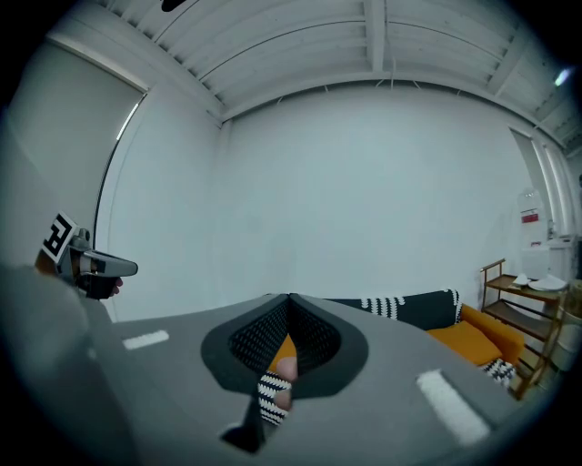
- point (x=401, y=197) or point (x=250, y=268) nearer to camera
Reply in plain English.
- Point (x=401, y=197).
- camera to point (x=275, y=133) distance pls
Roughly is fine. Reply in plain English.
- I'd estimate 1.25 m.
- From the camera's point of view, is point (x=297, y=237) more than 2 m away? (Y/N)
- N
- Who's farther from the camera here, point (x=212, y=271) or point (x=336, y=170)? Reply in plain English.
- Point (x=212, y=271) is more distant.
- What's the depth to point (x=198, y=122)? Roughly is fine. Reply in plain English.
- The depth is 1.13 m.
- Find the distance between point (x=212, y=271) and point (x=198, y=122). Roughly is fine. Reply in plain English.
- Close to 1.68 m.
